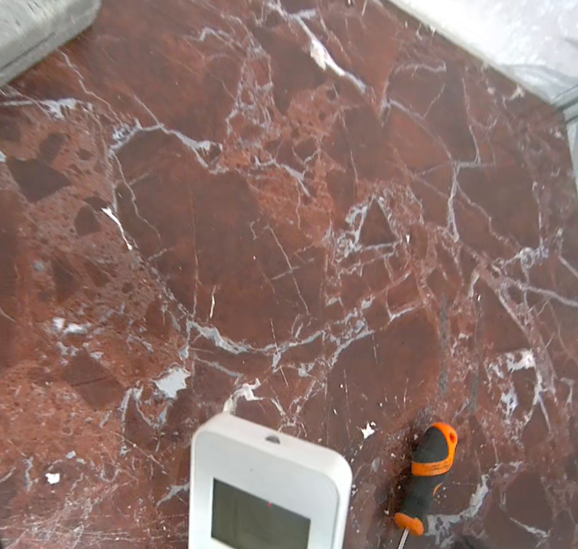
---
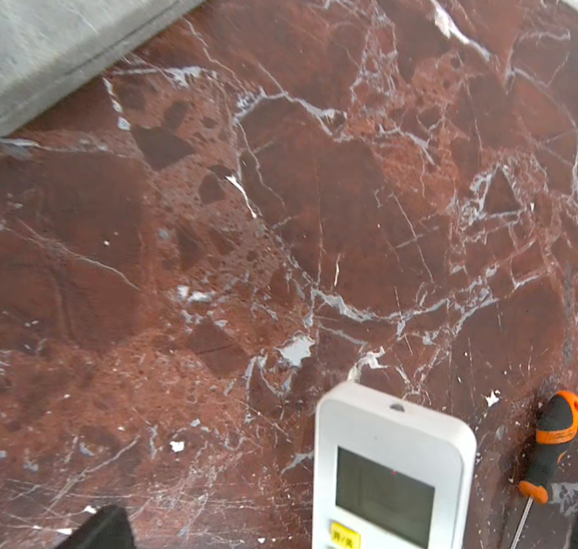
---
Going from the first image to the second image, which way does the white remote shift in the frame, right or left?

right

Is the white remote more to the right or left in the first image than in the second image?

left

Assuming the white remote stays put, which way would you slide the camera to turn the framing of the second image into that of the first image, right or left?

right

